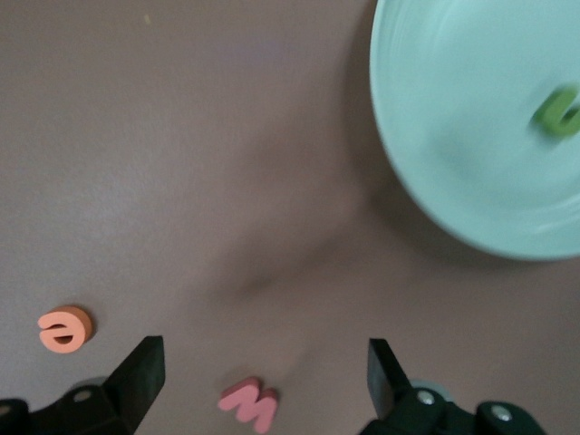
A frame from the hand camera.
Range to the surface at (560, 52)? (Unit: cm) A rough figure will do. 19 centimeters.
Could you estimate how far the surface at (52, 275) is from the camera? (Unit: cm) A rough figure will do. 20 centimeters.
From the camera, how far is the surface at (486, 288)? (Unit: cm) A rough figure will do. 21 centimeters.
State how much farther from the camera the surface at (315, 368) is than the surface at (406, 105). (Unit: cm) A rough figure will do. 3 centimeters.
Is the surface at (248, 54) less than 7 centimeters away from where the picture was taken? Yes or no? No.
